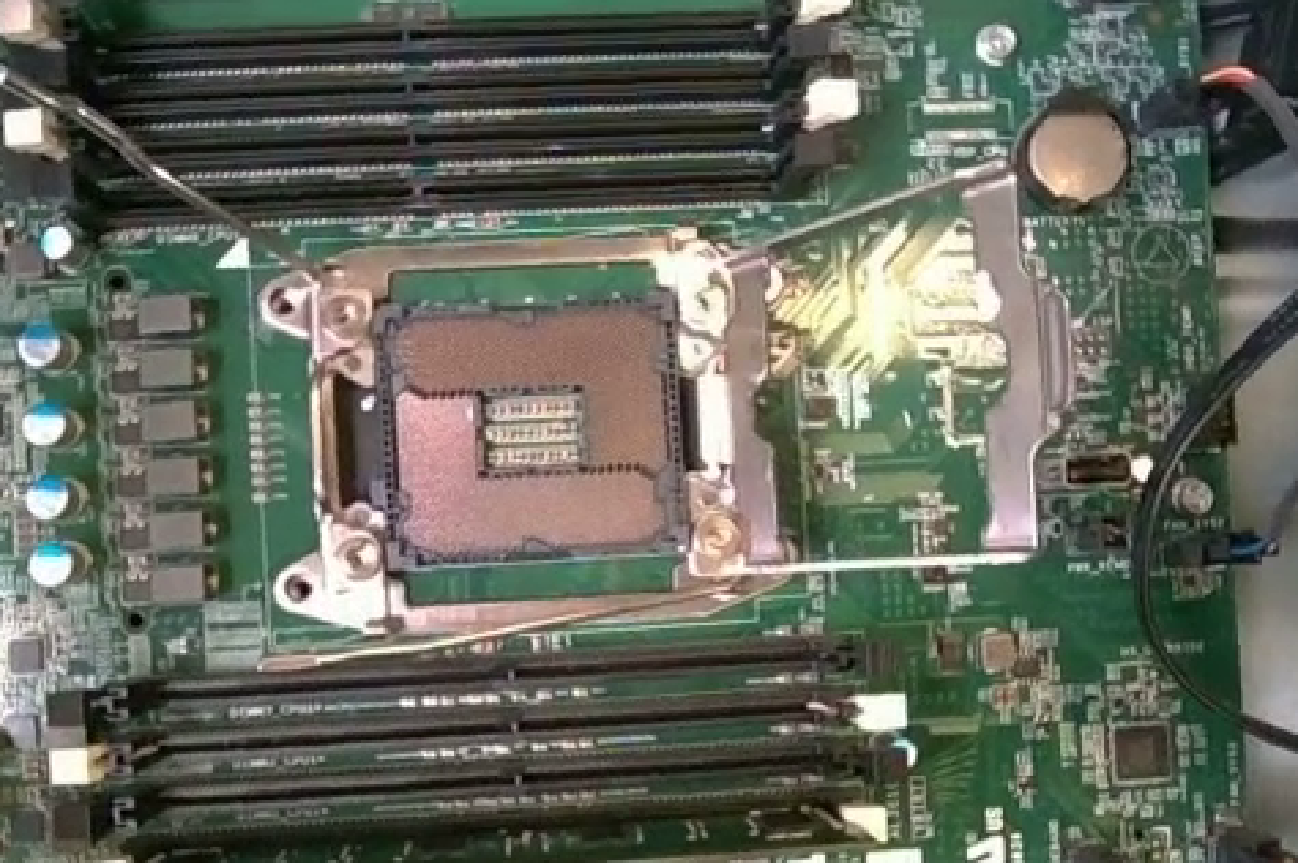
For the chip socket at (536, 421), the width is 5.9 centimeters.
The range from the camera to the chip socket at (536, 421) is 21.4 centimeters.
